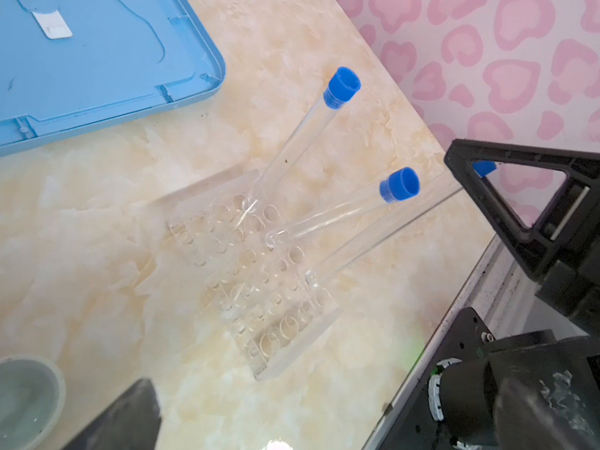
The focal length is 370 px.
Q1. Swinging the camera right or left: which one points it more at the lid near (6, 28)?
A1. left

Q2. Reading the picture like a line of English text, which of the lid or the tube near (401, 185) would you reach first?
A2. the lid

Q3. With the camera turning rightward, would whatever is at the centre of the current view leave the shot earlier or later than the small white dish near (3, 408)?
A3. later

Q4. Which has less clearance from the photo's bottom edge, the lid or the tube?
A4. the tube

